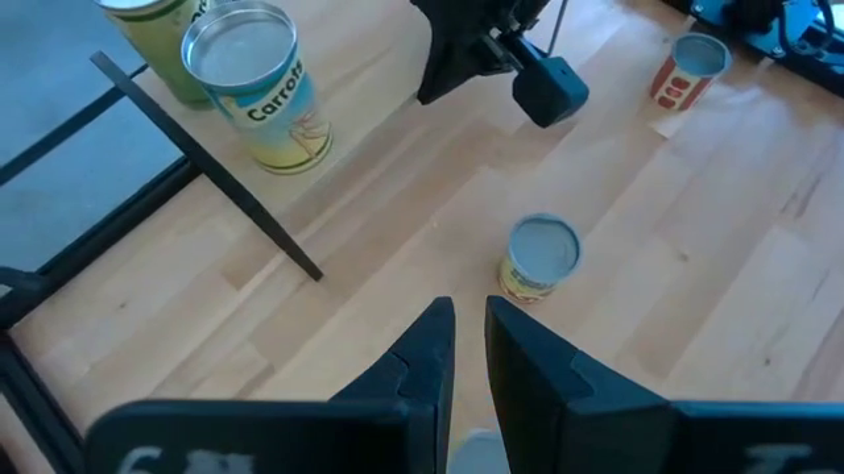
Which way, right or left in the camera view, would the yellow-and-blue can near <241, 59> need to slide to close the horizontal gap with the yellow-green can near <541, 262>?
right
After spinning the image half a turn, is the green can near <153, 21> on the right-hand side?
yes
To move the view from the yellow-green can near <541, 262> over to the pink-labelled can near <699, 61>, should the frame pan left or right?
right
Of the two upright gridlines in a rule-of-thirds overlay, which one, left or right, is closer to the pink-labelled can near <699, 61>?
right
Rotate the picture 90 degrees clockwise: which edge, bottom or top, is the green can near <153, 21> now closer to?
top
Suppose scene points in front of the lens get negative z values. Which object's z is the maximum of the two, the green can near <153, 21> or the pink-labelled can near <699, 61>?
the green can
